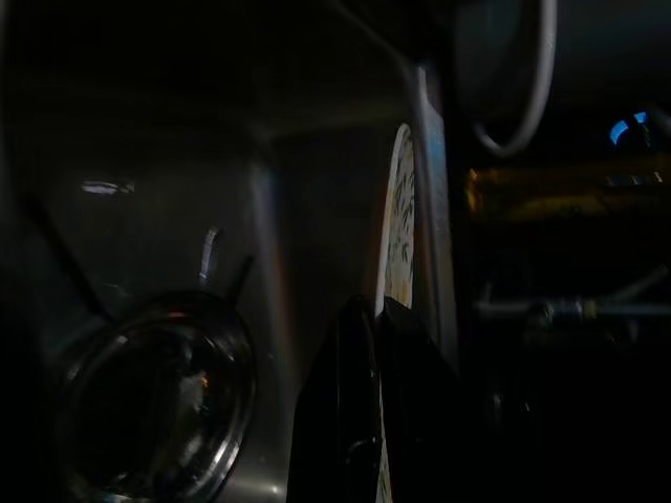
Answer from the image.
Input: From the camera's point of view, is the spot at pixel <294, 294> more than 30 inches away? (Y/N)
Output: N
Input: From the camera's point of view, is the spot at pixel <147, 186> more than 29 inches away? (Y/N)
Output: N
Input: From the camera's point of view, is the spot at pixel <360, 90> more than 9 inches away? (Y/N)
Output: Y
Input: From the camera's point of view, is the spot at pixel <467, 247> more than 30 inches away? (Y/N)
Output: N
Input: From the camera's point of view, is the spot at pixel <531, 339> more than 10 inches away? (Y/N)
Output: Y
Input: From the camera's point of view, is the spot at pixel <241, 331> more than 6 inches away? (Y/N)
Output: Y
